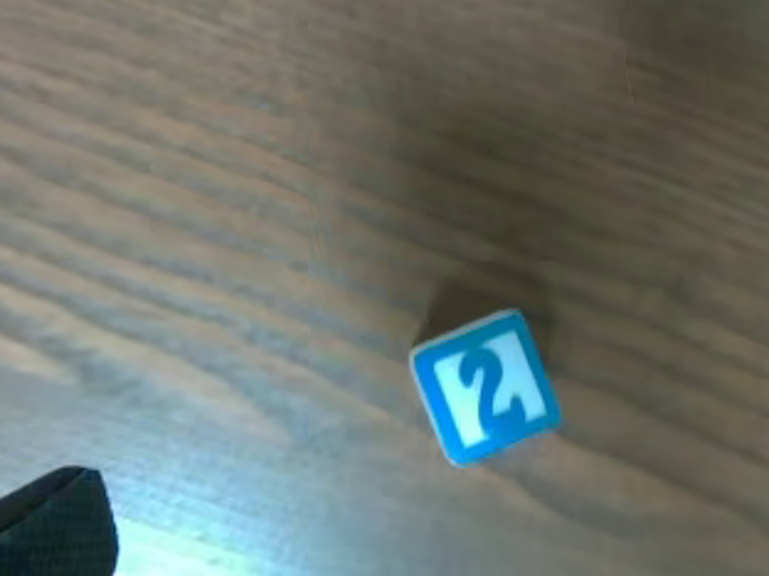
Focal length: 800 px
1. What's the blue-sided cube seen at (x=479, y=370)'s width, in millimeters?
30
